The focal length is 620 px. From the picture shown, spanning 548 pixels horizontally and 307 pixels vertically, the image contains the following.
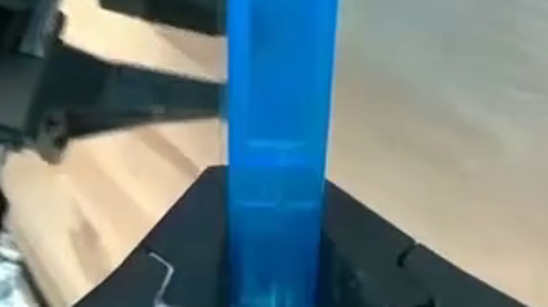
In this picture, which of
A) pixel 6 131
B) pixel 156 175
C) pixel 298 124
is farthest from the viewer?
pixel 156 175

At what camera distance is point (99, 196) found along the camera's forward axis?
1.125 ft

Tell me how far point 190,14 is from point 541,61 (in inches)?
4.22

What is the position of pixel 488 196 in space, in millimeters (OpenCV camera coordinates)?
(58, 11, 177)

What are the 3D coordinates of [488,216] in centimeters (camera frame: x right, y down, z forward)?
(5.8, 1.7, 17.8)

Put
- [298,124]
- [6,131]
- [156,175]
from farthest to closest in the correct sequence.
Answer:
[156,175], [6,131], [298,124]

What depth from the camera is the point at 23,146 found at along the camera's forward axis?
181mm

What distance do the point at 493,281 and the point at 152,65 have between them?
177 millimetres

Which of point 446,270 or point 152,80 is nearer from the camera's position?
point 446,270

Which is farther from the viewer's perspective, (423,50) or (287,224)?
(423,50)

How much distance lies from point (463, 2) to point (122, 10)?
114 millimetres

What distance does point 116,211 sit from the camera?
0.332 m

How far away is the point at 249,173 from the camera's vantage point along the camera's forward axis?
7.4cm

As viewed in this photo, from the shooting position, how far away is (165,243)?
76 millimetres

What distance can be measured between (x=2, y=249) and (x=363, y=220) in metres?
0.448

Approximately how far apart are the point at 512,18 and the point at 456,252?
6.9 cm

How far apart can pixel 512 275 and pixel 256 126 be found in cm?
12.9

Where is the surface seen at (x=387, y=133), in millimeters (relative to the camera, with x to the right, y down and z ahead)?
(35, -7, 197)

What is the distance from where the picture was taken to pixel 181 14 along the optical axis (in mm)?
204

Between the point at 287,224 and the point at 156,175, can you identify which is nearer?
the point at 287,224

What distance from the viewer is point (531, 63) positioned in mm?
161

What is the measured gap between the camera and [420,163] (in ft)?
0.625

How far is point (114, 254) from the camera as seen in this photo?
0.339 metres
